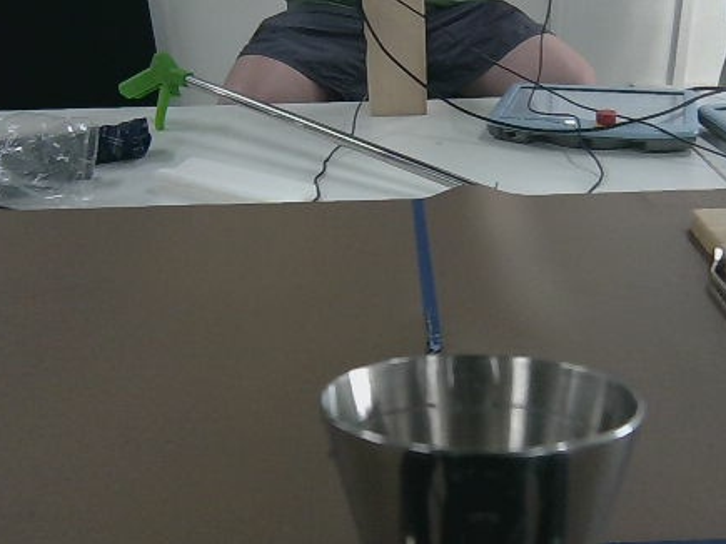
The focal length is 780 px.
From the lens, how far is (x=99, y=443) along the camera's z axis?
41.7 cm

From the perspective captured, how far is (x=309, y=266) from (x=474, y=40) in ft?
3.418

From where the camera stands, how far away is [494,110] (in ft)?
3.854

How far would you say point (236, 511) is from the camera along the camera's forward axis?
366 mm

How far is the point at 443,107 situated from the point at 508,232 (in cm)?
72.0

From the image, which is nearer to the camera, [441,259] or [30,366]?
[30,366]

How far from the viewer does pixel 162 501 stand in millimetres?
375

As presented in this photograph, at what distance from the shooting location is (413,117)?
1.254 meters

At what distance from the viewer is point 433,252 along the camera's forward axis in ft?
1.939

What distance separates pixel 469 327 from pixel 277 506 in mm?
183

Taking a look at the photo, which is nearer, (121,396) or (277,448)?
(277,448)

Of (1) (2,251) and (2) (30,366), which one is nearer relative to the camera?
(2) (30,366)

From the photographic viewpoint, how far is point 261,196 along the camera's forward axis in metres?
0.970

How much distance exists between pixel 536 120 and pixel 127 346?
2.572 feet

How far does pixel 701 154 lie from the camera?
3.462 feet

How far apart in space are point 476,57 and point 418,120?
0.331m

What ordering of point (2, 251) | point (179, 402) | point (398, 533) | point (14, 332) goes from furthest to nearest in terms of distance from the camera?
point (2, 251)
point (14, 332)
point (179, 402)
point (398, 533)

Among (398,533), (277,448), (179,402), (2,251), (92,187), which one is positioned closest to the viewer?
(398,533)

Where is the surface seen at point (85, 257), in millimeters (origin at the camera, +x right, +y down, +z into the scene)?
(-214, -11, 614)

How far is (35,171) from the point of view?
95.1 cm

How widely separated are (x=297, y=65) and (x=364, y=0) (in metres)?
0.278

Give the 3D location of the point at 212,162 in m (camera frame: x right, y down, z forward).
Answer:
(-0.209, -0.153, 1.095)

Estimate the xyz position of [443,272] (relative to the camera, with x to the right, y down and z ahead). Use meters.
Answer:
(0.058, 0.001, 0.563)
